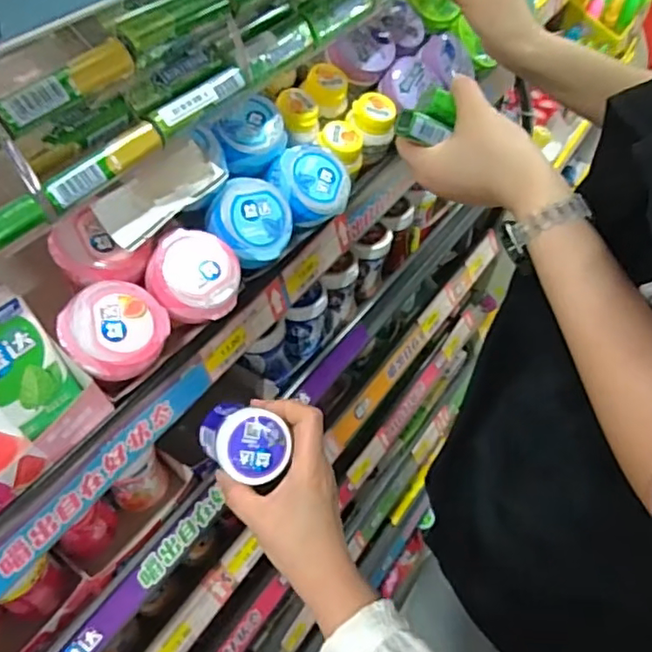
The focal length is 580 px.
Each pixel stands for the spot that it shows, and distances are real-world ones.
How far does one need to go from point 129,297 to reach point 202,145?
0.415ft

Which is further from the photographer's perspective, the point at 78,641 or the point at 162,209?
the point at 78,641

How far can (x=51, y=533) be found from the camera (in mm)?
379

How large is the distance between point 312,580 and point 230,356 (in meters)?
0.179

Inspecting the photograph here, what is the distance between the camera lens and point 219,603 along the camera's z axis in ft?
1.937

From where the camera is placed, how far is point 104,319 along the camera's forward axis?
0.366 meters

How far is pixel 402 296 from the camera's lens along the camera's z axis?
2.180ft

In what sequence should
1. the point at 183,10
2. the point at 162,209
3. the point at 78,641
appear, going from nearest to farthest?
the point at 183,10, the point at 162,209, the point at 78,641

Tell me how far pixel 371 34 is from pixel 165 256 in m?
0.316

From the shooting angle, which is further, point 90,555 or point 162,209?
point 90,555

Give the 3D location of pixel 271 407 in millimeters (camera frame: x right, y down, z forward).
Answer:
(-41, 62, 437)

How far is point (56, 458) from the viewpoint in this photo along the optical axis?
362 millimetres

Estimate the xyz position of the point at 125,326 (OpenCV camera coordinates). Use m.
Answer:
(-0.129, 0.000, 0.372)

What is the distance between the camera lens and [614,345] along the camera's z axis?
330 millimetres

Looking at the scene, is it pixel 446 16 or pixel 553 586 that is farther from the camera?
pixel 446 16

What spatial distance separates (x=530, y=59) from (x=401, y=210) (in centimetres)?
20.0

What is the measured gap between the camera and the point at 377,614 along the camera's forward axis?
37.9 cm

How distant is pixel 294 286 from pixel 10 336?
23.1cm

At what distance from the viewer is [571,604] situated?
453 millimetres

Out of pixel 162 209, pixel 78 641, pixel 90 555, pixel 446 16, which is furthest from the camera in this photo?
pixel 446 16

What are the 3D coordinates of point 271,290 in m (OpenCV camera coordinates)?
(-0.045, -0.029, 0.480)

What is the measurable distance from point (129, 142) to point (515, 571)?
0.450m

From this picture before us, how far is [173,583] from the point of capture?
1.922ft
